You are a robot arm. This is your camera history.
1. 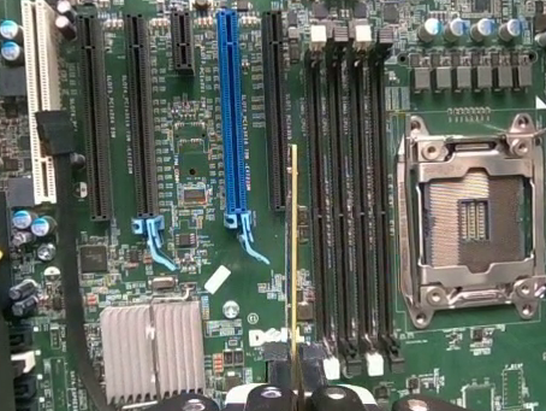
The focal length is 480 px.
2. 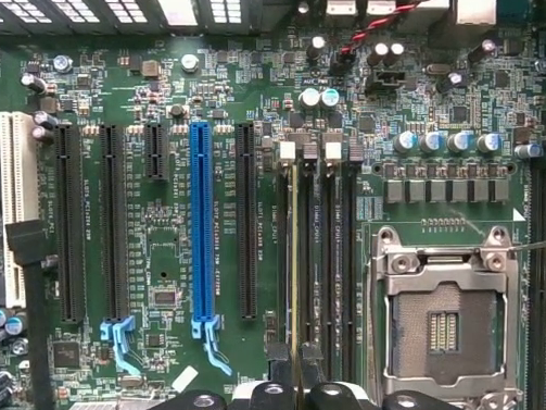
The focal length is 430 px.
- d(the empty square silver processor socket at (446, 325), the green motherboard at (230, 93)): 0.155 m
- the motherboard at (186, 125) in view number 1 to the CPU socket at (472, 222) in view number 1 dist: 0.145 m
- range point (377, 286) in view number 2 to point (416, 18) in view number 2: 0.124 m
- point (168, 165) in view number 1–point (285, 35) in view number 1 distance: 0.081 m
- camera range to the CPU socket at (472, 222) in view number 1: 0.232 m
